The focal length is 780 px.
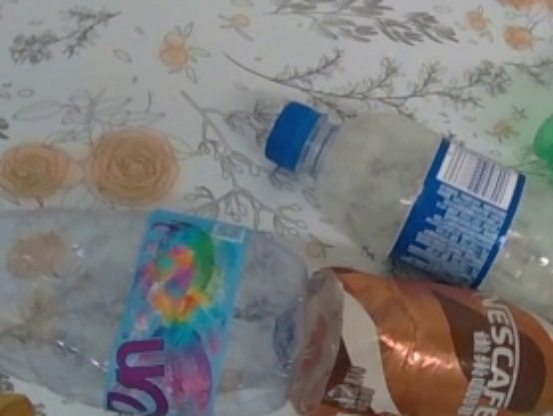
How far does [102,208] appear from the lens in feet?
1.142

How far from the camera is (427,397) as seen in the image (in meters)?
0.287

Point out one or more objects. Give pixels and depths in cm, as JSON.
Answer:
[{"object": "copper bottle", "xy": [462, 357], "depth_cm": 28.7}]

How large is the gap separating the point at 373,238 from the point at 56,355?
136mm

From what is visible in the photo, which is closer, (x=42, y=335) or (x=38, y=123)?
(x=42, y=335)

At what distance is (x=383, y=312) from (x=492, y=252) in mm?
66

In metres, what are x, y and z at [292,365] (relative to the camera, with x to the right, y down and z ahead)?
(0.007, 0.056, 0.287)

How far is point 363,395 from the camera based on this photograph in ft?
0.930

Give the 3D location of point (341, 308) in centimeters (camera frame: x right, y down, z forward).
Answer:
(2.4, 3.6, 28.5)

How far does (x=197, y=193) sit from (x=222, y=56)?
79 mm

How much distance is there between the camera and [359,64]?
415mm

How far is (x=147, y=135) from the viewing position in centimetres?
37.4

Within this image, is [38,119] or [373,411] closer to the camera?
[373,411]

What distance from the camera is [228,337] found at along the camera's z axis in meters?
0.284

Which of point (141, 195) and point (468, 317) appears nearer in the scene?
point (468, 317)

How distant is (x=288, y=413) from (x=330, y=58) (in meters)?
0.185

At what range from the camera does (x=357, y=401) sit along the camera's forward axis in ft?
0.933

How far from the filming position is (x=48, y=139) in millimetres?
364
